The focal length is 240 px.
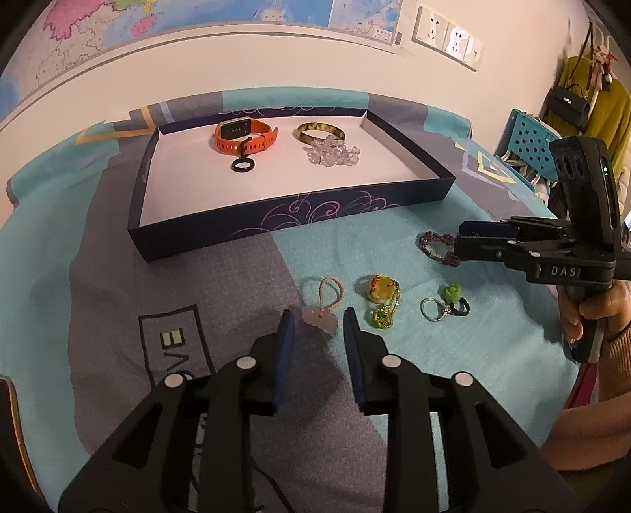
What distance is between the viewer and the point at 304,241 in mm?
174

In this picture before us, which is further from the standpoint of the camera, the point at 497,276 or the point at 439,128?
the point at 439,128

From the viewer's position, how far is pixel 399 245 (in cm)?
18.5

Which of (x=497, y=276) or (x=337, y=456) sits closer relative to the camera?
(x=337, y=456)

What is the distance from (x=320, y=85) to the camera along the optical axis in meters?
0.334

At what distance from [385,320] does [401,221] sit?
0.103 m

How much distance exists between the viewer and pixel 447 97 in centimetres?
43.4

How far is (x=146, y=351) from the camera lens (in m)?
0.103

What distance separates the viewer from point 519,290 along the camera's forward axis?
175 mm

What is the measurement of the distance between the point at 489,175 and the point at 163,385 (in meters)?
0.486

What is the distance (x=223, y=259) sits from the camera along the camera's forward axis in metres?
0.153

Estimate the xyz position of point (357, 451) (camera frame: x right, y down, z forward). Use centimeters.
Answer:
(2.0, 9.8, 9.0)

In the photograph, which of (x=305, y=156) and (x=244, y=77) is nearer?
(x=305, y=156)

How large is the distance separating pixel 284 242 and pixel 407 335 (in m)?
0.104

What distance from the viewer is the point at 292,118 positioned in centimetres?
28.4

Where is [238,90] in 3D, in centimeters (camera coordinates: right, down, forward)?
(-11.6, -24.0, 28.2)

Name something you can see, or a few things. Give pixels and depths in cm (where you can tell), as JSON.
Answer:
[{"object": "black ring", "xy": [244, 165]}, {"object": "orange watch", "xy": [244, 136]}, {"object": "purple bead bracelet", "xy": [436, 246]}, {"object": "blue perforated chair", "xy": [528, 142]}, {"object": "green flower ring", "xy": [453, 292]}, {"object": "dark blue tray", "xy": [284, 220], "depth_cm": 17.0}]

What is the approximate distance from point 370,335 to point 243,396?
5.5 cm
